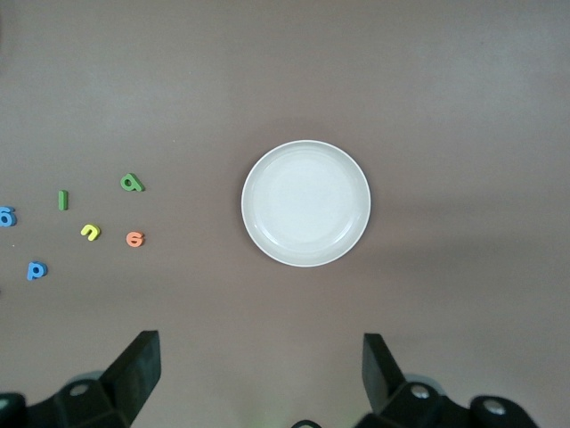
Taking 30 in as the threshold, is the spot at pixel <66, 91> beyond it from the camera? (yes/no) No.
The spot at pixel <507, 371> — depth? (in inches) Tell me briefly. About 24.4 in.
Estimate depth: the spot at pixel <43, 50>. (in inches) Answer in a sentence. That's 19.9 in.
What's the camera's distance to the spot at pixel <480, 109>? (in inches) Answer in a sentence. It's roughly 20.5 in from the lens.
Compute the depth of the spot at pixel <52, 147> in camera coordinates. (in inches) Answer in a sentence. The spot at pixel <52, 147> sits about 21.1 in away.
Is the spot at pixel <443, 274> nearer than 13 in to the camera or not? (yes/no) No.
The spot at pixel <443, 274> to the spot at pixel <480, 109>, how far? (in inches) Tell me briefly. Close to 10.6 in.
